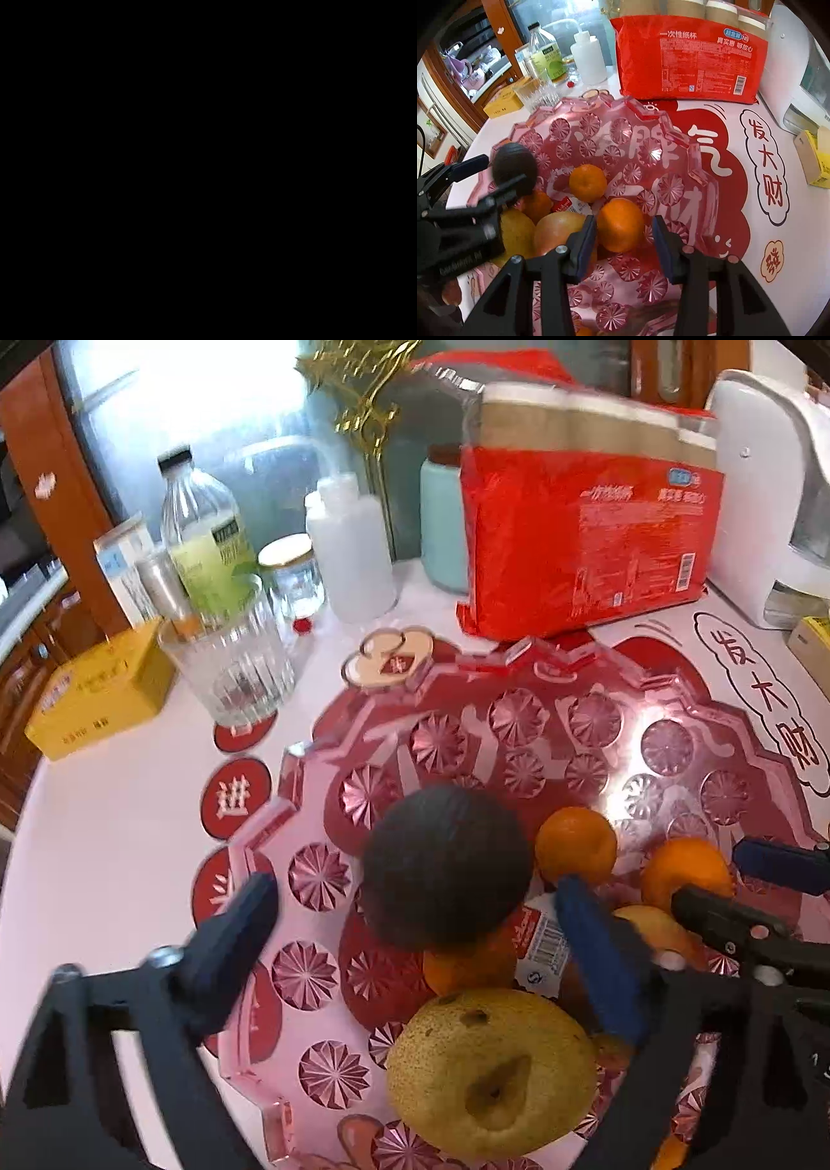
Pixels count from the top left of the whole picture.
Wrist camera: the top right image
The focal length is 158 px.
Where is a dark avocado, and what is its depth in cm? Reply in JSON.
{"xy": [514, 169], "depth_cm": 11.6}
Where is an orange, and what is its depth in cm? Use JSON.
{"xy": [621, 223], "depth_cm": 11.2}
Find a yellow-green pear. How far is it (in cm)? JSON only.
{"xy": [516, 234], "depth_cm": 11.0}
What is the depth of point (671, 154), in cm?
13.4
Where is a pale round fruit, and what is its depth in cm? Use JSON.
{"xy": [557, 230], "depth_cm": 10.8}
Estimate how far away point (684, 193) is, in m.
0.12
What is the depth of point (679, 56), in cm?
16.7
